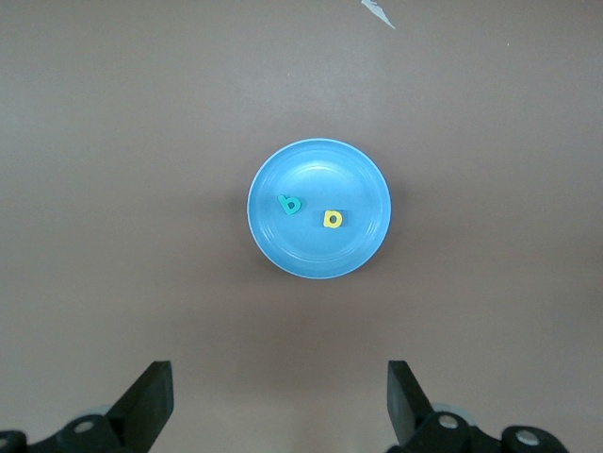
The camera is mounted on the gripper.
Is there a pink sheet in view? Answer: no
Tell me the distance between the blue plate at (320,256) and the point at (57,186). (Unit: centimetres) Answer in a sentence. Answer: The estimated distance from the point at (57,186) to the blue plate at (320,256) is 39.8 centimeters.
Are the camera and the point at (288,386) more than 28 centimeters apart? Answer: yes
What's the range from the camera to the point at (203,376)? (Unit: centimetres) Answer in a sentence. Answer: Along the camera's viewing axis, the point at (203,376) is 60.3 centimeters out.
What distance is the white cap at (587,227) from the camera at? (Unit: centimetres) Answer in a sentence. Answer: The camera can't see the white cap from here.
